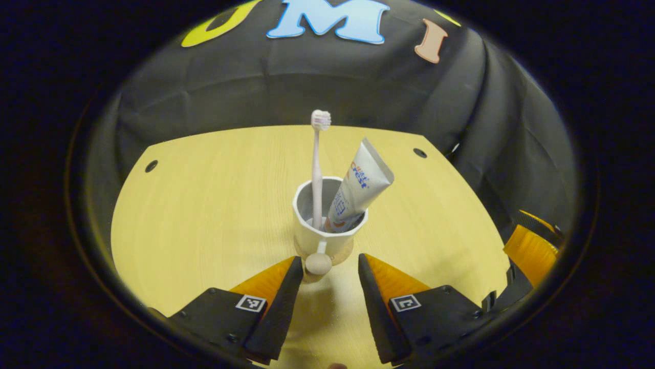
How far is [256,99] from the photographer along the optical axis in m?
0.44

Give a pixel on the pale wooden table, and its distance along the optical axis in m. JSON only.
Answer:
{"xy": [204, 215], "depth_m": 0.244}

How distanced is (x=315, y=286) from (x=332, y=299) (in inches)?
1.43

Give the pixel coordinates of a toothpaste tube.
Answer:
(361, 184)

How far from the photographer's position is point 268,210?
11.00 inches

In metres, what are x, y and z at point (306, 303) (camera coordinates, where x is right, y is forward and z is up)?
(-0.033, 0.185, -0.189)

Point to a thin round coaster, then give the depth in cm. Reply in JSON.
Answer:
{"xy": [349, 251], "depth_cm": 25.1}

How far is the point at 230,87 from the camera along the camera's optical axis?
0.37m

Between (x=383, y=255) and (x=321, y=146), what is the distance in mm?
334

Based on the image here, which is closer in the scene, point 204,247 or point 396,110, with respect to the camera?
point 204,247

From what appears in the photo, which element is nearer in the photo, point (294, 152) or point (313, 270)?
point (313, 270)

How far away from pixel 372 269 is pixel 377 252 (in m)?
0.16

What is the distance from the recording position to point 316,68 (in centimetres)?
38.5

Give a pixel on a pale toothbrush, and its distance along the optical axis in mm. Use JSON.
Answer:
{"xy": [317, 169], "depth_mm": 146}

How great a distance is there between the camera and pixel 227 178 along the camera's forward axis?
312 millimetres

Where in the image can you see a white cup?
(325, 237)

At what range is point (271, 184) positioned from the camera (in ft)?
1.05

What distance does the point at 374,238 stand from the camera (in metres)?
0.28

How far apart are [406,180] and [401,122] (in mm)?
371

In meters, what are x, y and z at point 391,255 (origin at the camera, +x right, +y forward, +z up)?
(0.111, 0.254, -0.133)

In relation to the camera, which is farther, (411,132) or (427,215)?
(411,132)

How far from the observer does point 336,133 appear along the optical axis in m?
0.49
